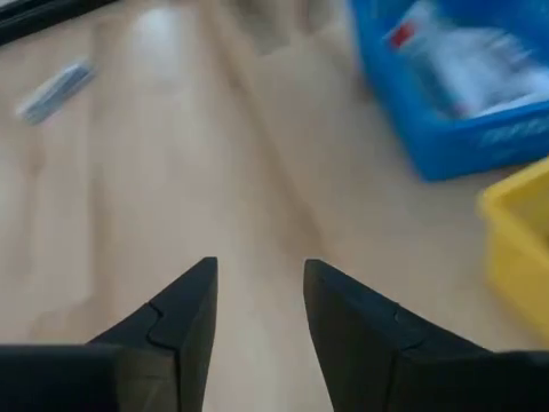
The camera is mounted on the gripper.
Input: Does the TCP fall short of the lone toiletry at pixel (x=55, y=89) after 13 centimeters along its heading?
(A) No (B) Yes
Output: B
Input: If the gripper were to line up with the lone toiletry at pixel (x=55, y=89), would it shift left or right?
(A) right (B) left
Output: B
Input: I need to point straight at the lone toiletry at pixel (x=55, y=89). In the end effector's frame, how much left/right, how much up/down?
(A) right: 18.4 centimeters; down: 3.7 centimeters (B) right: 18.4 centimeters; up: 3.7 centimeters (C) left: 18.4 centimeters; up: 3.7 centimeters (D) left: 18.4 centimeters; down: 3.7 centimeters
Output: C
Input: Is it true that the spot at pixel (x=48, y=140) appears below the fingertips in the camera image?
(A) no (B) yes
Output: A
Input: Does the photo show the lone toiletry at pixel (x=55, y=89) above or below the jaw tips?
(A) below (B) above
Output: B
